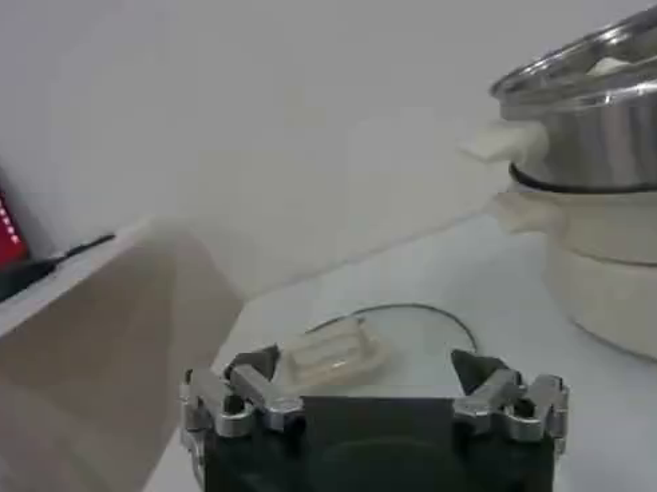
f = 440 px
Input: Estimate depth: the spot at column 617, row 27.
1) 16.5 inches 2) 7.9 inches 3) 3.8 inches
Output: 1)
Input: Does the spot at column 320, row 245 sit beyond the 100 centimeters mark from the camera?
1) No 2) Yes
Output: 1)
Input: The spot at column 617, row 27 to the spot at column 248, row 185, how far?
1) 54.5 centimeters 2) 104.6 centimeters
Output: 1)
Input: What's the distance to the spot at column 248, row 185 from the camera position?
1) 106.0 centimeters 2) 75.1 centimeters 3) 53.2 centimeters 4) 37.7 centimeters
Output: 2)
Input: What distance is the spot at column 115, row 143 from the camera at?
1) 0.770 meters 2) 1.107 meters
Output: 1)
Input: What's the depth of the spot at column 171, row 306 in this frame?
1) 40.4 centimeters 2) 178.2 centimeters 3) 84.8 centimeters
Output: 3)
